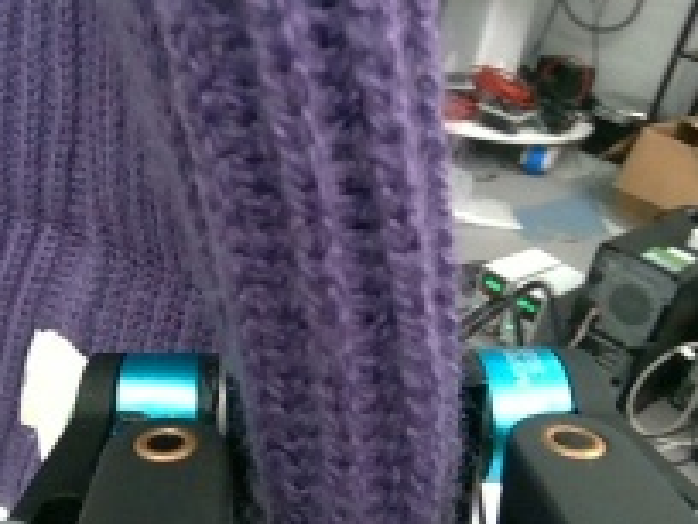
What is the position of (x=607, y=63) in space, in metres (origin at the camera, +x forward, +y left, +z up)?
(3.202, -1.023, 0.797)

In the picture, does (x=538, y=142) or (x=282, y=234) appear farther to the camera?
(x=538, y=142)

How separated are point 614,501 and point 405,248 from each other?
3.0cm

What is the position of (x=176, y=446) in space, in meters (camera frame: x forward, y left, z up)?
(0.075, 0.018, -0.019)

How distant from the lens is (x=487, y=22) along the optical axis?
286.8cm

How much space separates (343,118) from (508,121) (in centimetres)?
282.9

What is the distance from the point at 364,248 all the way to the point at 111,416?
0.116 ft

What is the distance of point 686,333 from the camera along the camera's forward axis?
1.56 m

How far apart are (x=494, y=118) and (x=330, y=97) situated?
2834 millimetres

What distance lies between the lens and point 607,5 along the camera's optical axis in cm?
315.2

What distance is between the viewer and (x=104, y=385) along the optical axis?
0.281 ft

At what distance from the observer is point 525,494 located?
2.87 inches

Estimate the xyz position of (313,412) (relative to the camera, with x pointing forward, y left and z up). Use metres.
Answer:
(0.079, 0.004, -0.016)

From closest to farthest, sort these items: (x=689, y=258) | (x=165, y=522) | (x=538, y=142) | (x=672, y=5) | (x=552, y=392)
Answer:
(x=165, y=522)
(x=552, y=392)
(x=689, y=258)
(x=538, y=142)
(x=672, y=5)

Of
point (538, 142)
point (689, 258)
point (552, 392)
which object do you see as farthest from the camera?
point (538, 142)

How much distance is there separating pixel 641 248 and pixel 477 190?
3.725ft

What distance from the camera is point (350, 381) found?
3.08 inches

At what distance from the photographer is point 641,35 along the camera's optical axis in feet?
10.16

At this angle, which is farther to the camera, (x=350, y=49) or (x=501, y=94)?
(x=501, y=94)

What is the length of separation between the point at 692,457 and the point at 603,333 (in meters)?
0.30

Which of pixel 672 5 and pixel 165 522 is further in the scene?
pixel 672 5

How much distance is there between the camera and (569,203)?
2662 mm

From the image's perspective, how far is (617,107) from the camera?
3.12 m
